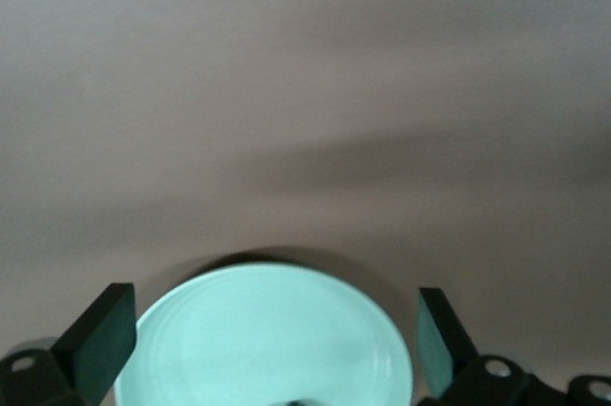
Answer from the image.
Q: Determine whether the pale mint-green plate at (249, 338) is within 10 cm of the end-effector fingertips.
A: no
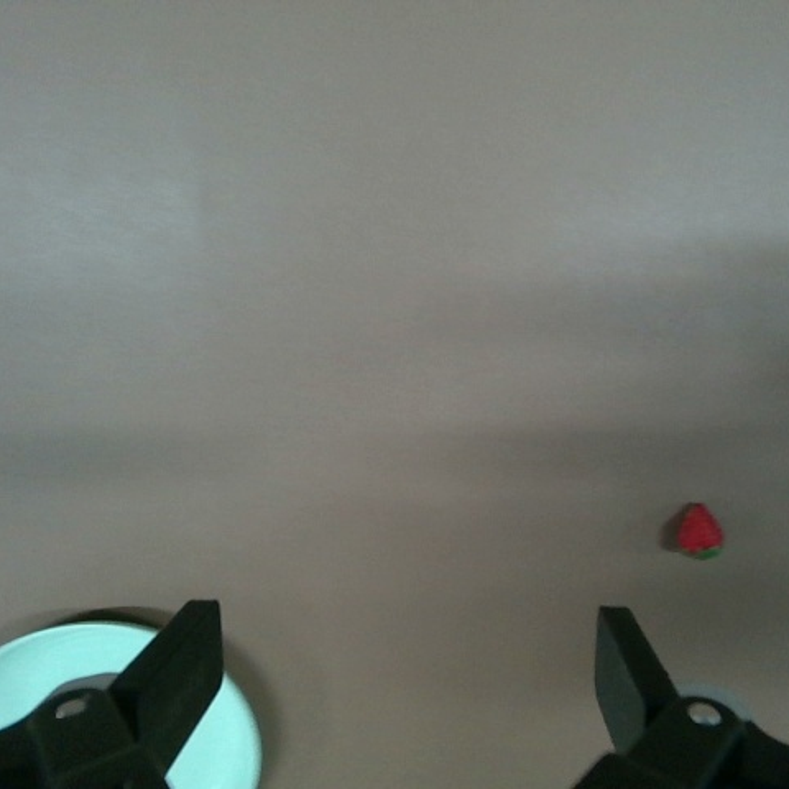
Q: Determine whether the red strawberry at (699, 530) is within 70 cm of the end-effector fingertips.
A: yes
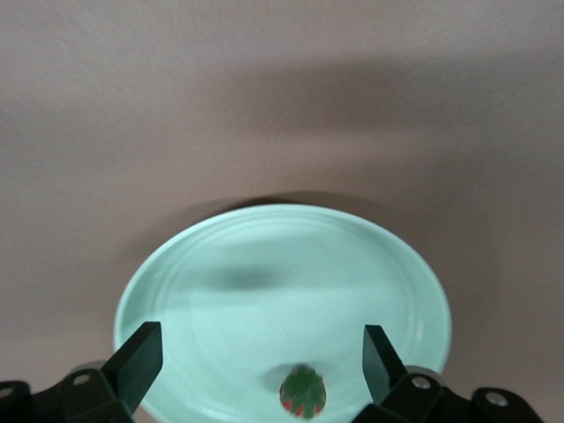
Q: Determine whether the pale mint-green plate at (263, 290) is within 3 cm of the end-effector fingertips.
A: no
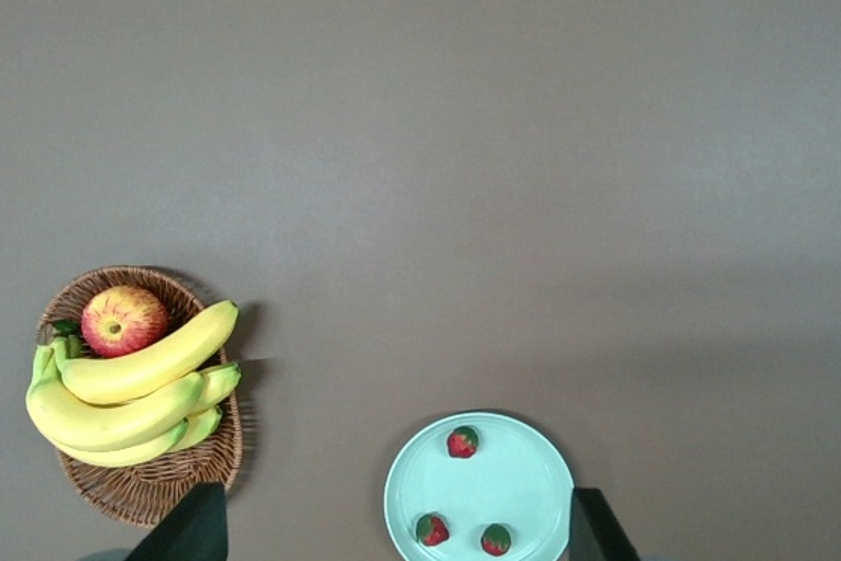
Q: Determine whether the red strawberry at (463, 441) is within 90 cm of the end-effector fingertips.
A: yes
